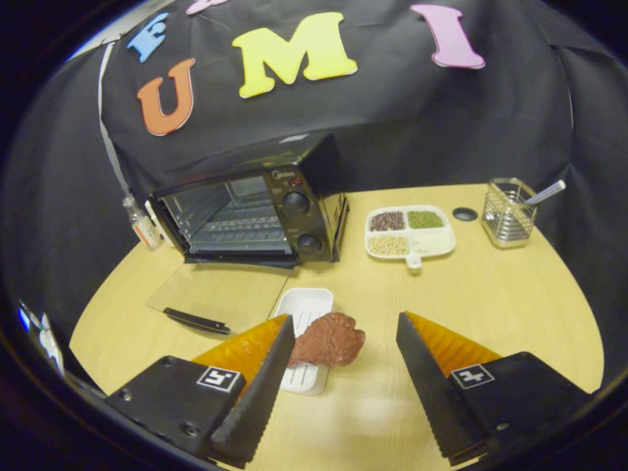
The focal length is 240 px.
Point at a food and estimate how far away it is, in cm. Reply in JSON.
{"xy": [386, 245], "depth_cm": 38.4}
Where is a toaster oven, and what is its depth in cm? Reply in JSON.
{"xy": [251, 209], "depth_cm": 49.8}
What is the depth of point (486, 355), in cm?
8.1
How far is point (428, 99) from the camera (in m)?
0.48
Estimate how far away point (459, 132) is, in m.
0.53
